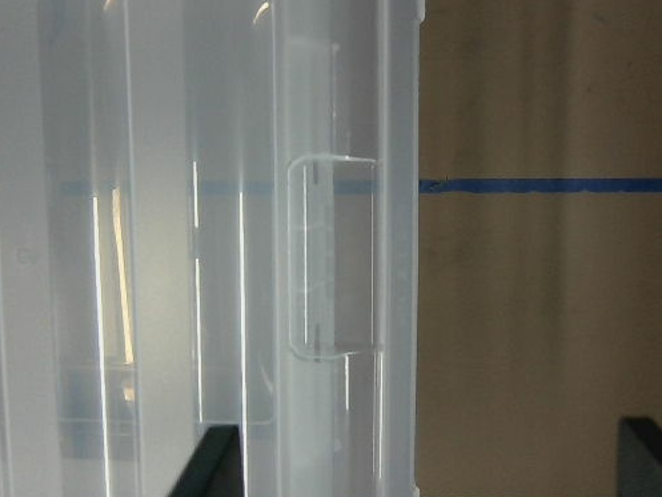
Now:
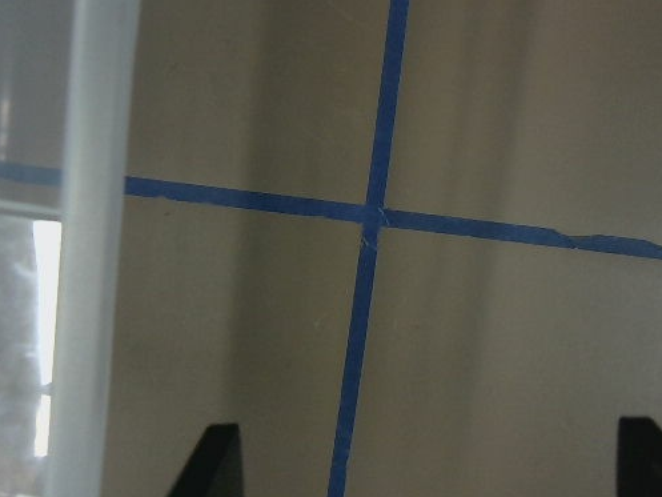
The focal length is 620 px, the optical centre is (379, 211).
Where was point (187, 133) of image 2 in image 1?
[599, 139]
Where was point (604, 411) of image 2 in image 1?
out of view
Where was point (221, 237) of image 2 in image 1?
[630, 217]
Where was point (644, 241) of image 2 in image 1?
out of view
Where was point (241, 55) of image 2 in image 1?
[638, 74]
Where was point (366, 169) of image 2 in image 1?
out of view
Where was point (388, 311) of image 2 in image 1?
out of view
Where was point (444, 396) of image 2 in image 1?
out of view
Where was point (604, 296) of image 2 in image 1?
out of view
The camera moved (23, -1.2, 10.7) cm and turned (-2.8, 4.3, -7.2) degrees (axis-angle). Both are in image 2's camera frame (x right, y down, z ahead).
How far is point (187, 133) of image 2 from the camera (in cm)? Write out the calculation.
Same point in image 1: (599, 139)
Lens distortion: small
Without the rotation = (599, 139) rotated by (2.8, -4.3, 7.2) degrees = (558, 135)
Parallax in x = 558 − 187 = 371 px
Pixels from centre = 558 − 379 = 179 px
Depth = (focal length × move right − pixels from centre × move ahead) / parallax = (620 × 23 − 179 × 10.7) / 371 = (14260 − 1915.3) / 371 = 12344.7 / 371 = 33.3 cm
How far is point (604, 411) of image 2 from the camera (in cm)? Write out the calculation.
Same point in image 1: out of view, so can't triangulate
Depth by eye ≈ 36.4 cm
